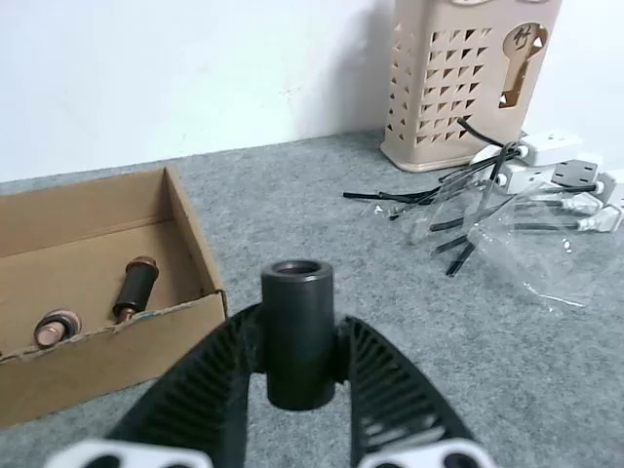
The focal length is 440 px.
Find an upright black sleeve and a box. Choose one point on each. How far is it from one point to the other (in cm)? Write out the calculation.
Upright black sleeve: at (295, 328), depth: about 11.6 cm
Box: at (88, 292), depth: about 31.0 cm
Gap in the image plane: about 15.9 cm
Depth gap = 31.0 - 11.6 = 19.4 cm
Straight-line distance = sqrt(gap in the image plane^2 + depth gap^2) = sqrt(15.9^2 + 19.4^2) = 25.1 cm
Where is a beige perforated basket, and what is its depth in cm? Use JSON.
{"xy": [468, 78], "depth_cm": 44.0}
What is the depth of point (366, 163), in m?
0.492
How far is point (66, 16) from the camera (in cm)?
39.7
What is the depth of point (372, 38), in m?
0.505
